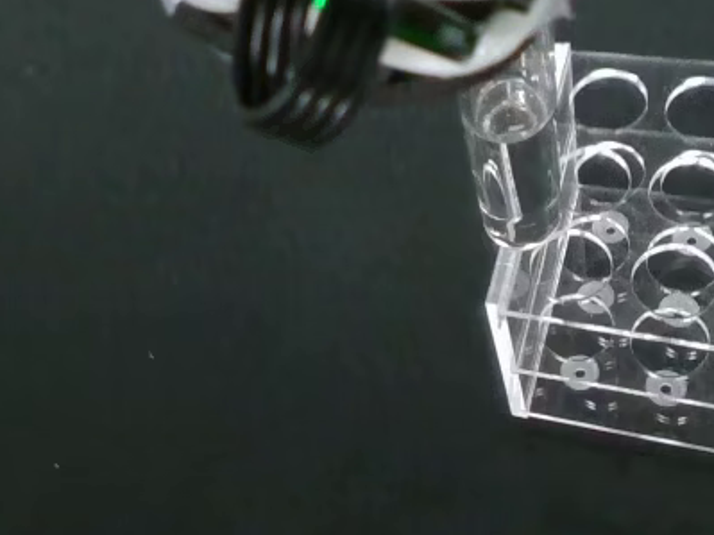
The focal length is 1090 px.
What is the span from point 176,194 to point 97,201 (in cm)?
3.0

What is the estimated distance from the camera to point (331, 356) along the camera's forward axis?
35.1cm

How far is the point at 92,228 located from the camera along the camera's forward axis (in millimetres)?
395

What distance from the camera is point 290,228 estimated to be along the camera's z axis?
0.378 metres

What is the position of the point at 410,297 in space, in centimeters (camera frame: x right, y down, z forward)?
(1.7, 1.0, 35.6)

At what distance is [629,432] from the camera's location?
0.320 meters

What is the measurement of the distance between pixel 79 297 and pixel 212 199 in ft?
0.190

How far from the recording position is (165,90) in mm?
418

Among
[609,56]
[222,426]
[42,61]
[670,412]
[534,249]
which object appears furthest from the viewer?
[42,61]

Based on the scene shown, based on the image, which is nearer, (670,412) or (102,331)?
(670,412)

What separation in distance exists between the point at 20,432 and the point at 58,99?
0.138 m

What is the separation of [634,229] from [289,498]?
136 millimetres

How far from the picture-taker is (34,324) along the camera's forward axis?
380mm

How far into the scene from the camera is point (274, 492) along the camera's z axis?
0.334 m

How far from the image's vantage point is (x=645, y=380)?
324mm

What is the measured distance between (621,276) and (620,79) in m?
0.076

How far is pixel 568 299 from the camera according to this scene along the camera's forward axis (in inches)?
13.40

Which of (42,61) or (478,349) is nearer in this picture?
(478,349)

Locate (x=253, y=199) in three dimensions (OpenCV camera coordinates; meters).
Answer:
(-0.037, -0.024, 0.386)

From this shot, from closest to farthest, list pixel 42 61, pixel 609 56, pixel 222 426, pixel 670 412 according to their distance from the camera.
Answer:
pixel 670 412, pixel 222 426, pixel 609 56, pixel 42 61

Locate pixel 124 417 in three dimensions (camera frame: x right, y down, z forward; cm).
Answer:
(-7.6, 4.9, 35.6)

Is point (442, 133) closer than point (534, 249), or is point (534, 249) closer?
point (534, 249)
